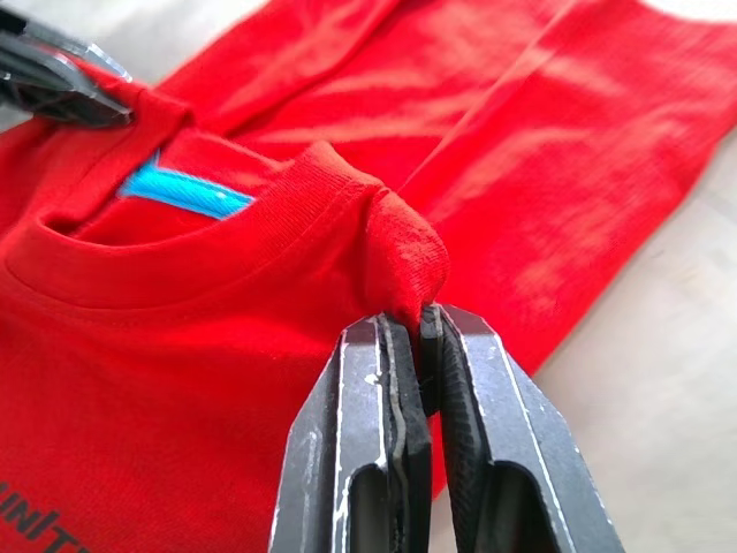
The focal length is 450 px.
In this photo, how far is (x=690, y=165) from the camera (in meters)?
0.13

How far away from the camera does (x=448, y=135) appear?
0.14 m

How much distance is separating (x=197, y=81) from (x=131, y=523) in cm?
15.2

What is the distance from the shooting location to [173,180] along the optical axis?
15.1 cm

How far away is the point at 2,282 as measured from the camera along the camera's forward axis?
0.442ft

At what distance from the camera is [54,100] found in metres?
0.17

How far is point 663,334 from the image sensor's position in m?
0.12

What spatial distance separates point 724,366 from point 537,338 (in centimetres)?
5.2

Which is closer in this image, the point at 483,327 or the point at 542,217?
the point at 483,327

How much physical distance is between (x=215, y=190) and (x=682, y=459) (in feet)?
0.50

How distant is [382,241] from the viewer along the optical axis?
4.02 inches

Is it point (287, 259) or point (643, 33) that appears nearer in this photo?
point (287, 259)

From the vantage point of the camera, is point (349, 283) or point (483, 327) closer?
point (483, 327)

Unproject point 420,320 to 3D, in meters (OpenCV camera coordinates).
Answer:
(0.010, 0.009, 0.086)

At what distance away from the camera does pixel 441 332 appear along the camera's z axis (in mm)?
81

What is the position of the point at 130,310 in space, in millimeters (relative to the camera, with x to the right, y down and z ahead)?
(-67, 10, 125)

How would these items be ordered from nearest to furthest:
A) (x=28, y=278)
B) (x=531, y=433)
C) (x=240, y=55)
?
(x=531, y=433), (x=28, y=278), (x=240, y=55)

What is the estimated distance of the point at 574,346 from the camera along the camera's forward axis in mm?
126

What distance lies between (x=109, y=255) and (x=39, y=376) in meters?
0.04

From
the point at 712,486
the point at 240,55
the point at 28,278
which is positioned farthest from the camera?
the point at 240,55

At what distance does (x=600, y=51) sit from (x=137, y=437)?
0.618 feet

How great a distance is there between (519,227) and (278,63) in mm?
114

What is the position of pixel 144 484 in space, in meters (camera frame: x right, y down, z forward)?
(-0.057, 0.054, 0.113)
